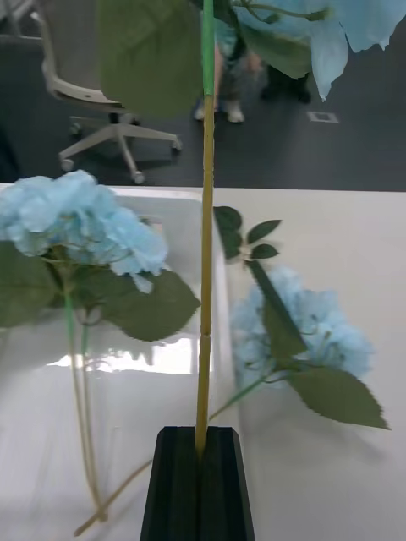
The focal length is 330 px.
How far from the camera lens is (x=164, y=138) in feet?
6.483

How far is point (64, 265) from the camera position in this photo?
0.340 metres

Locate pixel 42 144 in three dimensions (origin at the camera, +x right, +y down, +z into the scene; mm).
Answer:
(-933, -742, 1938)

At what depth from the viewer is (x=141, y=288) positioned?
35.4 cm

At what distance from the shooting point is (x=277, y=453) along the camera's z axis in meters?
0.334

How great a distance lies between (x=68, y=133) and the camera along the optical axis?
2.032 metres

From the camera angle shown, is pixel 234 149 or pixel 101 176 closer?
pixel 101 176

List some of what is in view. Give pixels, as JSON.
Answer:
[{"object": "pale bloom", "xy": [354, 21]}]

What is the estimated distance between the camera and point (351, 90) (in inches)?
113.60

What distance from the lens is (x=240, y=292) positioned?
45.9cm

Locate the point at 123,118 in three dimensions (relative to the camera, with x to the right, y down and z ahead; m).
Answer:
(-0.472, -0.920, 1.995)

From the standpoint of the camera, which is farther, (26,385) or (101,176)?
(101,176)

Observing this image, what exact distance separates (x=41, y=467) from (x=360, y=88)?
3556mm

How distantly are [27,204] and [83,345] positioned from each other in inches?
6.54

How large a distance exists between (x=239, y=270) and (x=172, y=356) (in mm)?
168

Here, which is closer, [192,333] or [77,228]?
[77,228]

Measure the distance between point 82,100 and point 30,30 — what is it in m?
2.160

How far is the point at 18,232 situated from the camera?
311 mm
